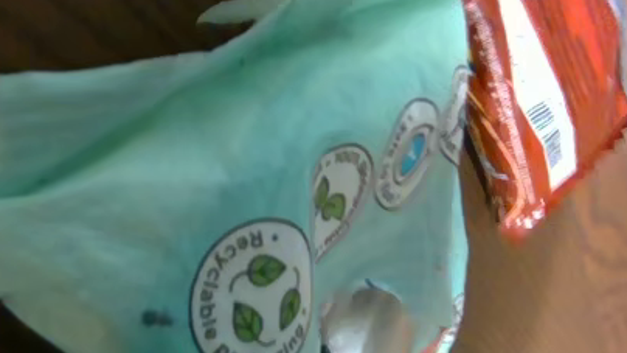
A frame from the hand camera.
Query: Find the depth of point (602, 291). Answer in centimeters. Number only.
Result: 37.5
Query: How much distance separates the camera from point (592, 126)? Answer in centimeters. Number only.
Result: 15.7
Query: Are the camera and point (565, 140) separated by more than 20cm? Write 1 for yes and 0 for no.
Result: 0
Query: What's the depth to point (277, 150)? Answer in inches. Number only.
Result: 2.6
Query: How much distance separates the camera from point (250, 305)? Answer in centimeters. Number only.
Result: 6.3
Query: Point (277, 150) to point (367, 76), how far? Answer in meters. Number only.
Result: 0.022
